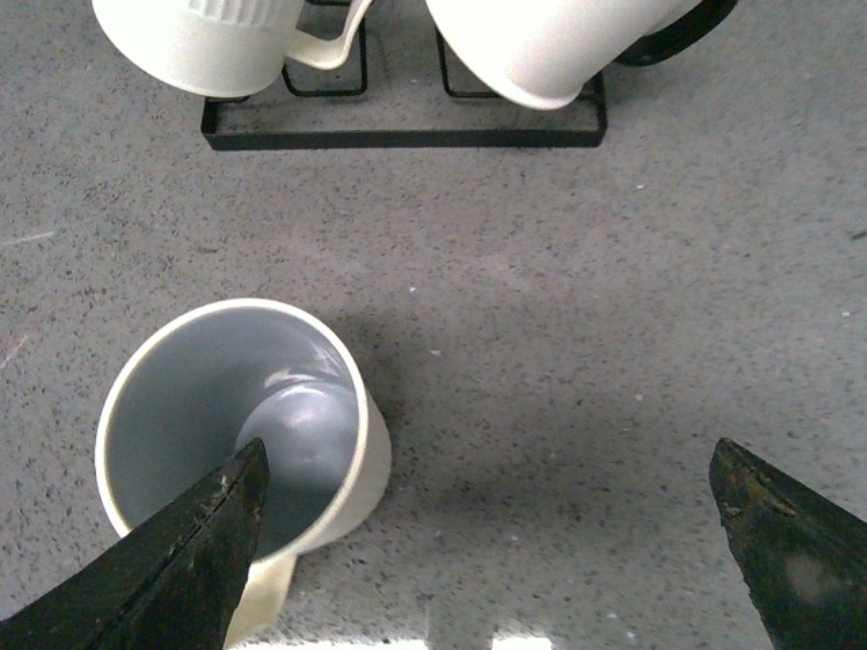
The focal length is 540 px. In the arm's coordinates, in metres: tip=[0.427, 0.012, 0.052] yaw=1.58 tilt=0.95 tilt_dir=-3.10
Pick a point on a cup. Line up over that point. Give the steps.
Cup: pixel (239, 371)
Where the gripper would land: (466, 523)
Gap right in the image ≈ -0.092 m
Gap up in the image ≈ 0.052 m
Image right, in the arm's axes = (cos(yaw), sin(yaw)) = (cos(1.58), sin(1.58)) = (-0.009, 1.000)
Image up, in the arm's axes = (-sin(yaw), cos(yaw)) = (-1.000, -0.009)
Move = gap right × image right + gap up × image up = -0.092 × (-0.009, 1.000) + 0.052 × (-1.000, -0.009) = (-0.051, -0.092) m
Goal = tip + move = (0.427, 0.012) + (-0.051, -0.092) = (0.376, -0.080) m
Length of the move = √((-0.051)² + (-0.092)²) = 0.105 m
Lined up already (within 0.02 m)? 0.105 ≥ 0.02, so no
